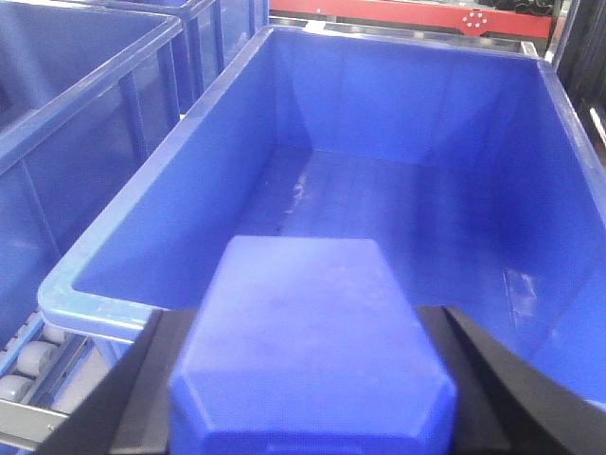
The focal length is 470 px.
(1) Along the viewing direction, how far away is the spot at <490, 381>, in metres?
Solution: 0.083 m
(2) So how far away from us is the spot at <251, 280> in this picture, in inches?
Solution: 3.9 in
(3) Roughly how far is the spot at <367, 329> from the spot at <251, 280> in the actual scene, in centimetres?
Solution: 2.9 cm
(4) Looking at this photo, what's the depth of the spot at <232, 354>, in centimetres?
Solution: 7.2 cm
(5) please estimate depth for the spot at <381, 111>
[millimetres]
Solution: 627 mm
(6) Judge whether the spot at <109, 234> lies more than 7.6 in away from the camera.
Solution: yes
